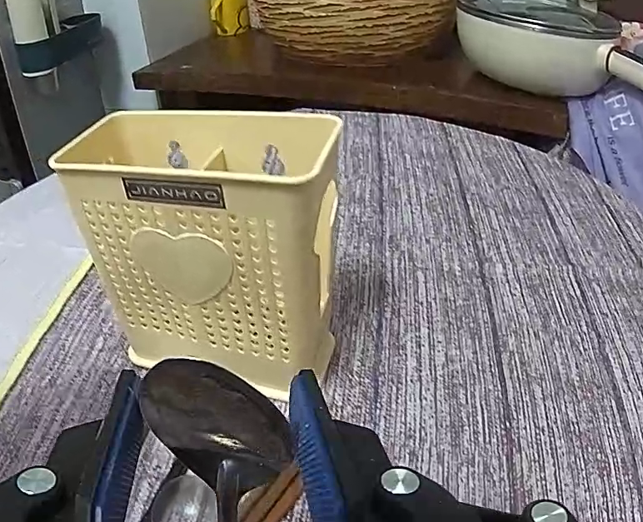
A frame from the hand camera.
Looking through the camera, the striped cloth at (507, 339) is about 339 mm away.
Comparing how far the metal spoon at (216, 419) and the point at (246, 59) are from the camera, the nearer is the metal spoon at (216, 419).
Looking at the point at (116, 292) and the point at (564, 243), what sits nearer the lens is the point at (116, 292).
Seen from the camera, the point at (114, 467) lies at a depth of 78 mm.
